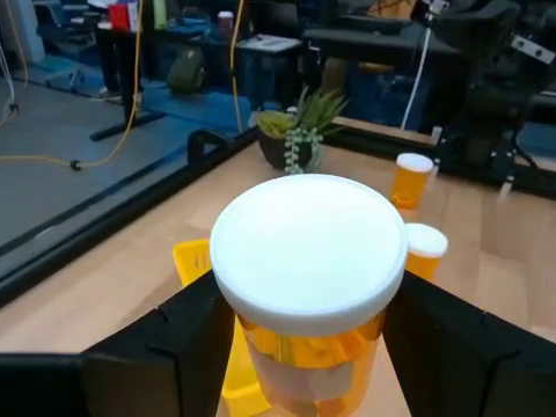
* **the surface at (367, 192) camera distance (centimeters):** 9.2
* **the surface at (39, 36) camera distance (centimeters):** 391.1
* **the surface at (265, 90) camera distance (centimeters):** 279.4
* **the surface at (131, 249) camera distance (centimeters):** 40.3
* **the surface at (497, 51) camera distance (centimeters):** 40.2
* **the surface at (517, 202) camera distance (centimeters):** 57.0
